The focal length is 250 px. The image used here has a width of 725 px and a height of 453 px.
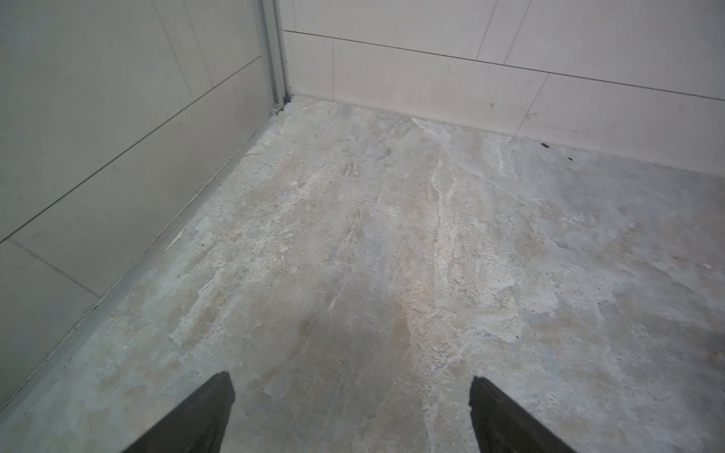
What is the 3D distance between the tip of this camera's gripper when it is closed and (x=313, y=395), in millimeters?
91

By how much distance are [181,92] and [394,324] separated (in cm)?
30.7

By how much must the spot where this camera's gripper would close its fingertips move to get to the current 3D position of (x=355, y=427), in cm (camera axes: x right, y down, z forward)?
(0.2, 6.1, 6.3)

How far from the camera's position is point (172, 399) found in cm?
16.2

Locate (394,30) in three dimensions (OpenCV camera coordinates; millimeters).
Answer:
(55, -262, 347)

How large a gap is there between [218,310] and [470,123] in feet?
1.34

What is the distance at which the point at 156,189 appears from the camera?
261 mm

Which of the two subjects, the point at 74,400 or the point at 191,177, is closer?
the point at 74,400

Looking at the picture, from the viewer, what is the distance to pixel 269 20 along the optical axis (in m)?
0.36

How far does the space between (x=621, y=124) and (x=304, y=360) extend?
1.587 ft

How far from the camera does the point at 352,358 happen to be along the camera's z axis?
181mm

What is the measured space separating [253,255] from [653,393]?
314mm

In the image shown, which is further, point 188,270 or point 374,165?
point 374,165

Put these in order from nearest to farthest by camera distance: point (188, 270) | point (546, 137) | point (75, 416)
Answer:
1. point (75, 416)
2. point (188, 270)
3. point (546, 137)

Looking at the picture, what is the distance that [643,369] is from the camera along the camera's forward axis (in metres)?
0.18

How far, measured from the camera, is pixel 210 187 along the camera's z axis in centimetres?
32.4

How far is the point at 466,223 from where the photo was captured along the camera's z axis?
0.26 metres

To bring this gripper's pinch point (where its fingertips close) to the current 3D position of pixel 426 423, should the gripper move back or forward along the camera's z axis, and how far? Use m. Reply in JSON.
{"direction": "forward", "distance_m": 0.066}

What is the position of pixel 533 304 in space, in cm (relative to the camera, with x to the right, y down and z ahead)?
(15.0, 5.5, 21.1)

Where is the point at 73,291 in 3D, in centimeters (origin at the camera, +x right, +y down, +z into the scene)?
(-22.9, 4.3, 20.6)

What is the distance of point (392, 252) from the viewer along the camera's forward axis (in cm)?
23.5

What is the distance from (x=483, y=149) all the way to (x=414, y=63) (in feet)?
0.51

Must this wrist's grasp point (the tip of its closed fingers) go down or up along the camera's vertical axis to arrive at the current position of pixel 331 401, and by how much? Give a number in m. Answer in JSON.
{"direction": "down", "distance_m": 0.051}

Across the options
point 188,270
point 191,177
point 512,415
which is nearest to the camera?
point 512,415

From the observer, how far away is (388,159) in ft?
1.04

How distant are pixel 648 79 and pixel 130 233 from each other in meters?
0.60

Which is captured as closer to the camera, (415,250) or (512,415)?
(512,415)
